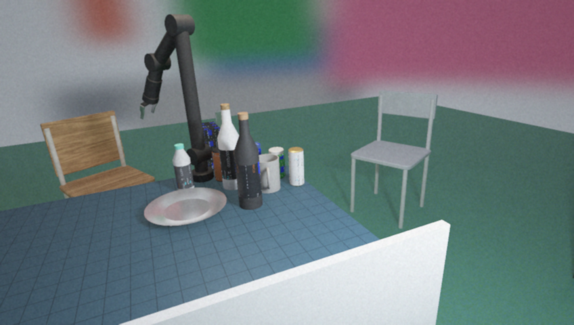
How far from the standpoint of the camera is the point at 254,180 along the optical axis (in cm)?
103.1

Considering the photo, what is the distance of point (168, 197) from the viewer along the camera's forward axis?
1.137 meters

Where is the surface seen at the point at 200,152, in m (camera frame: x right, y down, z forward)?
(-0.322, -0.036, 1.244)

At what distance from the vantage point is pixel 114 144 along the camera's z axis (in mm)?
2280

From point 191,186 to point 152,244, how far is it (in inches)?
13.02

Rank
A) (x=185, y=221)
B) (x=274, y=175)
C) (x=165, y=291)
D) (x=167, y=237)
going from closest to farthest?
(x=165, y=291) → (x=167, y=237) → (x=185, y=221) → (x=274, y=175)

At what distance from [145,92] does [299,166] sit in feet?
2.236

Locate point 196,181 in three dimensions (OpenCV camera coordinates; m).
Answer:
(-0.343, 0.071, 1.274)

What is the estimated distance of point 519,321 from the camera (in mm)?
1536

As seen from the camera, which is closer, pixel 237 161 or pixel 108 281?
pixel 108 281

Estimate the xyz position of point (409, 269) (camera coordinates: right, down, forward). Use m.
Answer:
(0.241, 0.211, 0.660)

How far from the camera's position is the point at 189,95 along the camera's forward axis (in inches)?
46.32

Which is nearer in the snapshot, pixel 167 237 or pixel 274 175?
pixel 167 237

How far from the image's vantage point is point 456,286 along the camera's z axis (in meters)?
1.758

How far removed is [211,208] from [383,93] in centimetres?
184.8

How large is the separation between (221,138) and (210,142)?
5.978 feet

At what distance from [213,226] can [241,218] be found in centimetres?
8.8

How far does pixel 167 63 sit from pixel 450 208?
87.16 inches

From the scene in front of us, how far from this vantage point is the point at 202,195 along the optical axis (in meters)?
1.152

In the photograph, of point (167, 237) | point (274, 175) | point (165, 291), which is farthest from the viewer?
point (274, 175)

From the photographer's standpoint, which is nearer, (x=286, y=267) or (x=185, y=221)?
(x=286, y=267)

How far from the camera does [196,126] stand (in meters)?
1.218

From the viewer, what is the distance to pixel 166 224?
0.962 m
